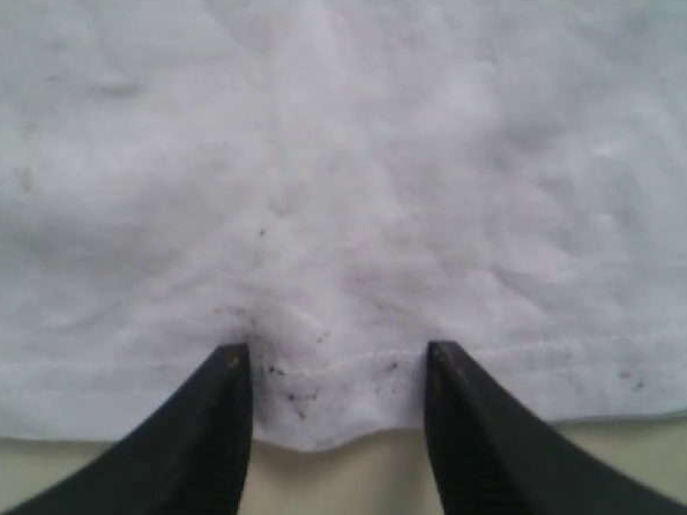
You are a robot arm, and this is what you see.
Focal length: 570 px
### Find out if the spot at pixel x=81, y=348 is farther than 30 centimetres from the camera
No.

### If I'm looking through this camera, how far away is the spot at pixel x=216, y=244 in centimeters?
Looks like 11.3 centimetres.

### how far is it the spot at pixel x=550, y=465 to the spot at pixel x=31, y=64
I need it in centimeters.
Best guess: 10.7 centimetres.

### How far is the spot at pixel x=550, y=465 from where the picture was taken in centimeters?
It's about 7.4 centimetres away.

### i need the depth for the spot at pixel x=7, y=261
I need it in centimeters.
Somewhere near 11.2 centimetres.

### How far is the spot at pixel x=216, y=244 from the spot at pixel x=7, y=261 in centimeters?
Close to 4.1 centimetres.

